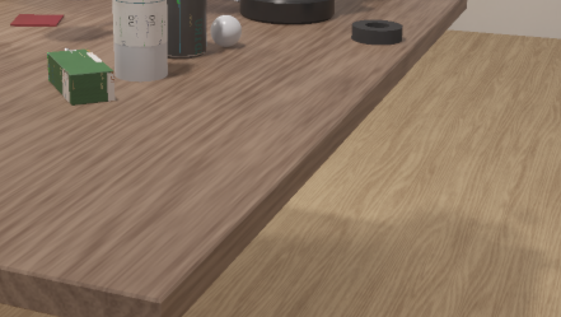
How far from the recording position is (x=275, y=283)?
1974mm

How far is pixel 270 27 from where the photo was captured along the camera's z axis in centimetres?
136.2

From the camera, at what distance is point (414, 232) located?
2.22 m

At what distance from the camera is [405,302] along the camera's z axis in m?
1.92
